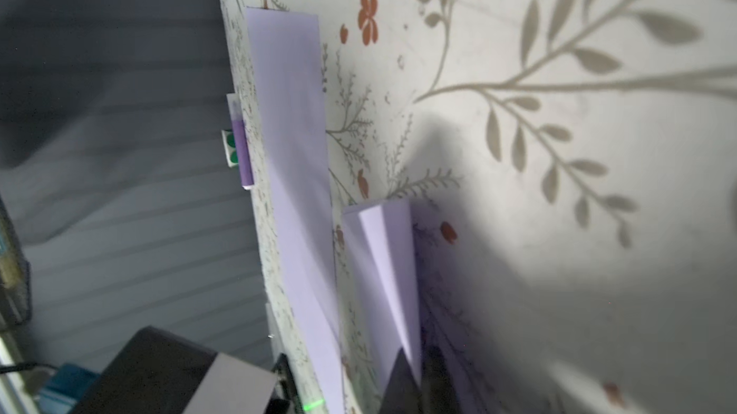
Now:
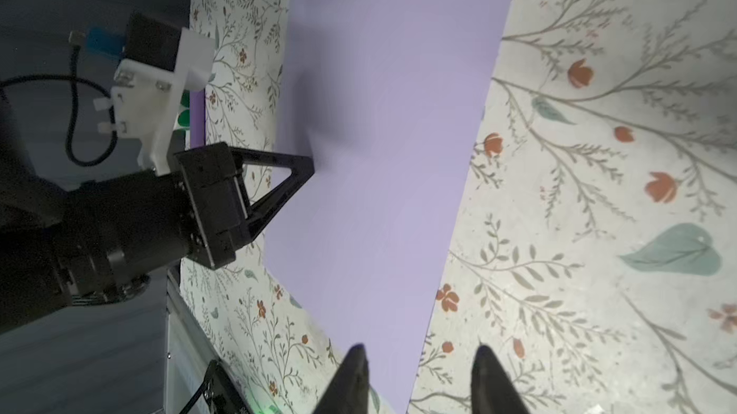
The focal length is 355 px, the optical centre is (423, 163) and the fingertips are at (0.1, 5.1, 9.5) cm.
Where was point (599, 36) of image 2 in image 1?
[364, 146]
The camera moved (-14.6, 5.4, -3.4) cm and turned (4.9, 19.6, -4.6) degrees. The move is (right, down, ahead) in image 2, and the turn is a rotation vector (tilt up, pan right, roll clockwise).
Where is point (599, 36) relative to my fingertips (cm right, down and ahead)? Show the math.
In image 1: (364, 146)
Lens distortion: small
Corrected for the turn = (364, 146) rotated by (-4.9, -19.6, 4.6) degrees = (227, 166)
Shift in x = 227 - 599 = -372 px
Pixels from centre = 227 - 423 = -196 px
Depth = (focal length * move right - pixels from centre * move ahead) / shift = (355 * (-14.6) - (-196) * (-3.4)) / (-372) = (-5183 - 666.4) / (-372) = -5849.4 / (-372) = 15.7 cm
Right of the camera: about 7.8 cm
Down from the camera: about -5.3 cm
From the fingertips = (right, down, depth) - fingertips = (7.8, -5.3, 15.7) - (0.1, 5.1, 9.5) = (7.7, -10.4, 6.2) cm
If I closed now, would that point be between the fingertips? no
